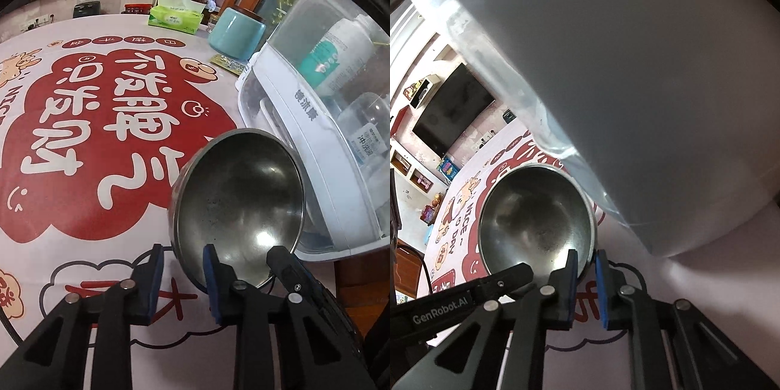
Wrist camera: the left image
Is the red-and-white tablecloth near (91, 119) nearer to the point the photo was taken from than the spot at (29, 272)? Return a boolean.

False

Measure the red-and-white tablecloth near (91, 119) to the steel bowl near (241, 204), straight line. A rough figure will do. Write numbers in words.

Eighteen centimetres

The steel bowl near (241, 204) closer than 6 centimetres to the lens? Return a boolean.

False

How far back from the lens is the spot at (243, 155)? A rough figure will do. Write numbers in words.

Thirteen centimetres

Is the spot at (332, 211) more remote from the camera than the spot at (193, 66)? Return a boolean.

False

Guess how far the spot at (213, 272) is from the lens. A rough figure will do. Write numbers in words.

Nine centimetres

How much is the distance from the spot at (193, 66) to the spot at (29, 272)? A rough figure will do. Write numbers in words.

Thirty-seven centimetres

